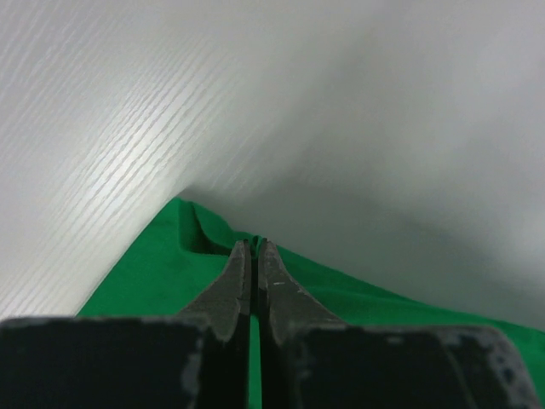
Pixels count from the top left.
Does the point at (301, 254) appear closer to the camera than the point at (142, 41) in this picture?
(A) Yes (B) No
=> (B)
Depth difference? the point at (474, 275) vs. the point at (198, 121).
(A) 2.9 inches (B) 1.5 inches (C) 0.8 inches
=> (B)
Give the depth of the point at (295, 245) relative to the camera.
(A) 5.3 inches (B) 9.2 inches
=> (B)
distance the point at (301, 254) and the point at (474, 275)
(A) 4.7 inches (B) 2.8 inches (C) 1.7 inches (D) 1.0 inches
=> (A)
